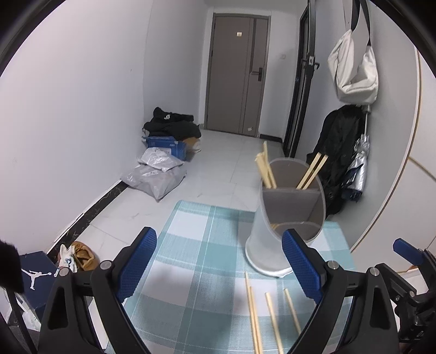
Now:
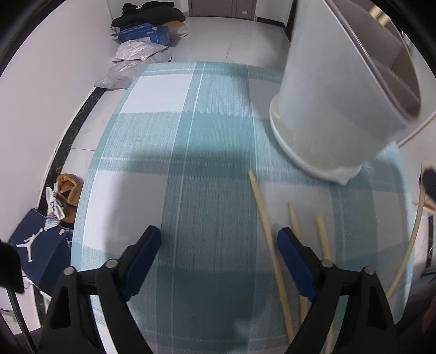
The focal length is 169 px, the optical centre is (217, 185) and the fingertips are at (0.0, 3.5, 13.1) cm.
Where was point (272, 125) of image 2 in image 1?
[245, 251]
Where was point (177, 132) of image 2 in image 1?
[199, 252]
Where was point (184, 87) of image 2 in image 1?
[203, 225]
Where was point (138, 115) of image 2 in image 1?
[178, 237]
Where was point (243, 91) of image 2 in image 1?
[234, 231]
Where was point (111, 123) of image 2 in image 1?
[161, 236]
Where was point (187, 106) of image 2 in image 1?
[204, 238]
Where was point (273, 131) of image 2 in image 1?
[246, 254]
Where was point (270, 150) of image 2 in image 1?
[244, 263]
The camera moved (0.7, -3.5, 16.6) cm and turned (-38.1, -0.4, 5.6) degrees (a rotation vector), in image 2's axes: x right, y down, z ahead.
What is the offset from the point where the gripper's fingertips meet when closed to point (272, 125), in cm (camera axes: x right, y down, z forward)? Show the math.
In image 1: (245, 251)
Lens distortion: small
Corrected for the turn = (245, 251) rotated by (38.1, 0.4, -5.6) degrees = (246, 131)
Disparity in x = 246 − 272 = -26 px
Pixels from centre = 246 − 217 = 29 px
Depth = (focal length × move right − pixels from centre × move ahead) / disparity = (169 × 0.7 − 29 × 16.6) / (-26) = (118.3 − 481.4) / (-26) = -363.1 / (-26) = 14.0 cm
Right of the camera ≈ 5.0 cm
Down from the camera ≈ -5.5 cm
Offset = (right, down, depth) − fingertips = (5.0, -5.5, 14.0) − (0.0, 3.5, 13.1) = (5.0, -9.0, 0.9) cm
Is that point where the fingertips would close? no
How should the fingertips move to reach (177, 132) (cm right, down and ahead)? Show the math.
In image 1: (199, 252)
Lens distortion: small
Corrected for the turn = (199, 252) rotated by (38.1, 0.4, -5.6) degrees = (202, 137)
Disparity in x = 202 − 177 = 25 px
Pixels from centre = 202 − 217 = -15 px
Depth = (focal length × move right − pixels from centre × move ahead) / disparity = (169 × 0.7 − (-15) × 16.6) / 25 = (118.3 − (-249)) / 25 = 367.3 / 25 = 14.7 cm
Right of the camera ≈ -3.7 cm
Down from the camera ≈ -5.0 cm
Offset = (right, down, depth) − fingertips = (-3.7, -5.0, 14.7) − (0.0, 3.5, 13.1) = (-3.7, -8.5, 1.6) cm
Is that point where the fingertips would close? no
